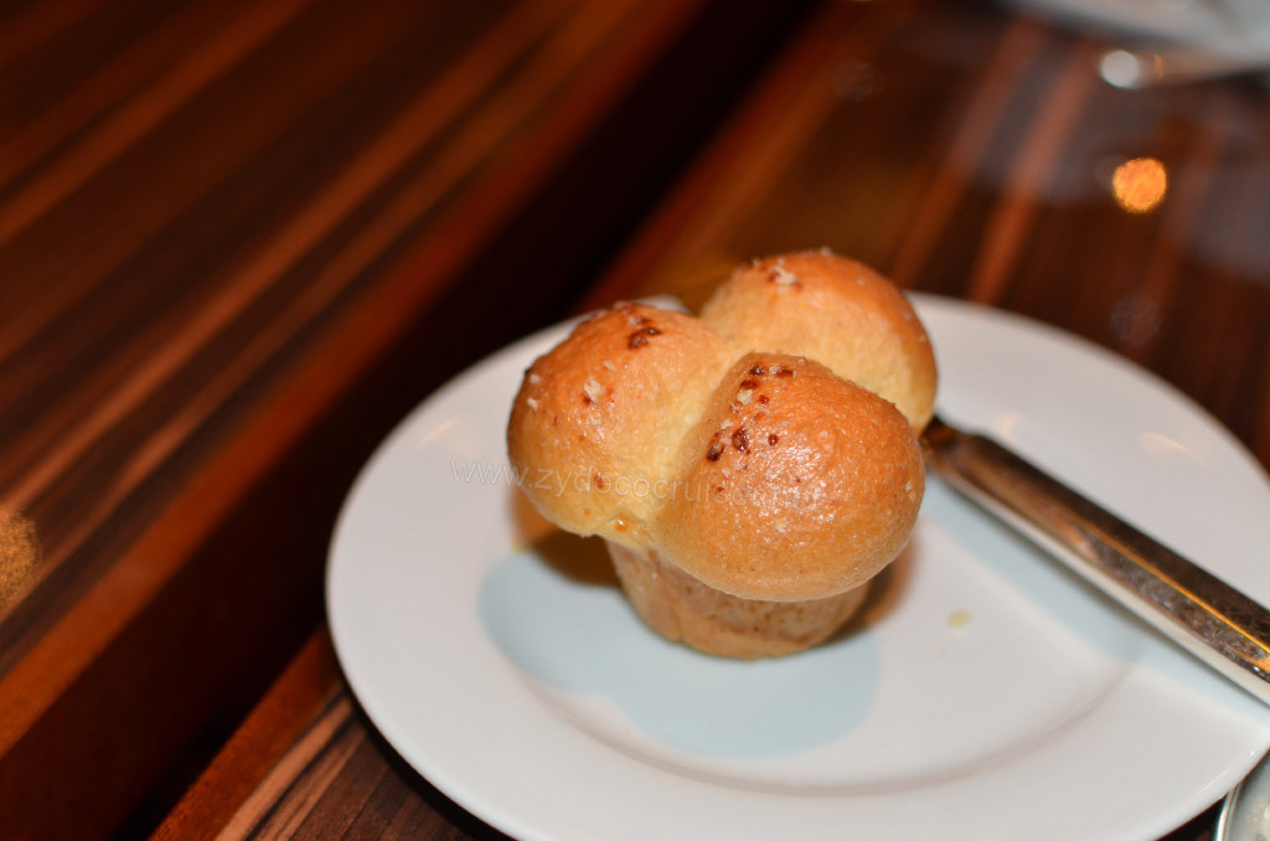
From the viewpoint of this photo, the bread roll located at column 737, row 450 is twenty-four centimetres away.
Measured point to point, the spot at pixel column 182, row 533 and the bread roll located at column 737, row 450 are eleven centimetres apart.
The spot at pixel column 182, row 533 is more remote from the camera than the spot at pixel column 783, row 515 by four centimetres.
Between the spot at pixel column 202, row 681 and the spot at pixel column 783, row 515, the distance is eleven centimetres.
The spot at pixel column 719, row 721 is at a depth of twenty-six centimetres.
